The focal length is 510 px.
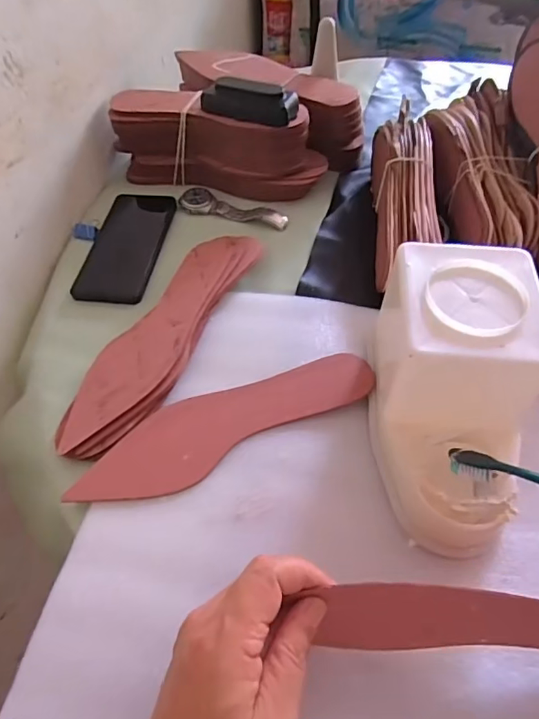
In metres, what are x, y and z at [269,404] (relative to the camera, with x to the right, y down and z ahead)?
(0.000, 0.038, 0.423)

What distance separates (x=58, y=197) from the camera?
1.868 ft

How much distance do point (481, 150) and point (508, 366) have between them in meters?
0.303

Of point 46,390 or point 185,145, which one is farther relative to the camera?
point 185,145

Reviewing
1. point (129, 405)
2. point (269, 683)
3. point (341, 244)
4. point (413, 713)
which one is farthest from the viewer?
point (341, 244)

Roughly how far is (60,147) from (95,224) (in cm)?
8.8

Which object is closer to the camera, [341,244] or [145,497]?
[145,497]

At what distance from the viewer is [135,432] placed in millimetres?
417

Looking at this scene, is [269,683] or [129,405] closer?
[269,683]

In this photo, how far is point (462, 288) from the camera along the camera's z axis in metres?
0.348

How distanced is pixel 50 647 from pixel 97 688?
0.042 m

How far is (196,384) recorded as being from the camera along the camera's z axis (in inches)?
17.29

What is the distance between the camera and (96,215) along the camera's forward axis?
610 millimetres

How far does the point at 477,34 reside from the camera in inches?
37.05

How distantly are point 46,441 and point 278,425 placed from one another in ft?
0.670

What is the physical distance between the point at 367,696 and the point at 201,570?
0.414ft

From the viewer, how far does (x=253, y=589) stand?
254mm

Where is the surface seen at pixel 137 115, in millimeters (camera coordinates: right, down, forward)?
(-156, -287, 597)

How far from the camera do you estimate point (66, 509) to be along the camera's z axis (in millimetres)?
397

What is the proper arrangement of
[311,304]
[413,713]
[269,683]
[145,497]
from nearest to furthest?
[269,683], [413,713], [145,497], [311,304]

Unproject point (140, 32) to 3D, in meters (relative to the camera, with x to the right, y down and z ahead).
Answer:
(-0.171, -0.431, 0.668)

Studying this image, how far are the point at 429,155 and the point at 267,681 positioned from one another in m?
0.496

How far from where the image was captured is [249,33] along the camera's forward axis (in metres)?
1.024
